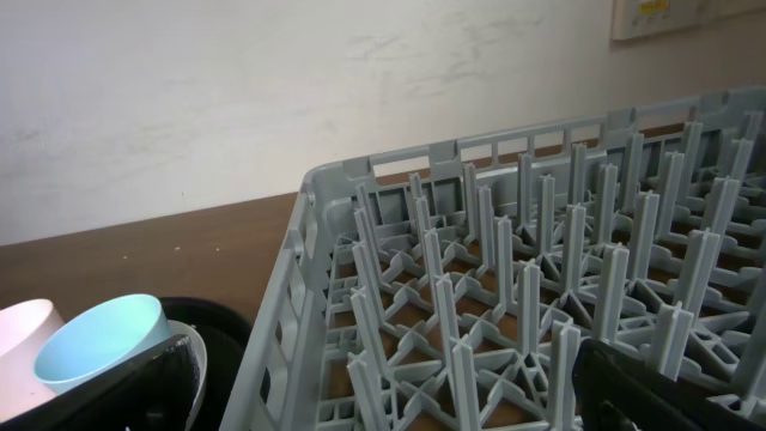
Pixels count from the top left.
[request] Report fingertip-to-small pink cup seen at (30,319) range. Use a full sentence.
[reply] Measured from the fingertips, the small pink cup seen at (30,319) is 34.4 cm away.
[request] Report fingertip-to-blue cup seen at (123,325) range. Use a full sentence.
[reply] Measured from the fingertips, the blue cup seen at (123,325) is 27.3 cm away.
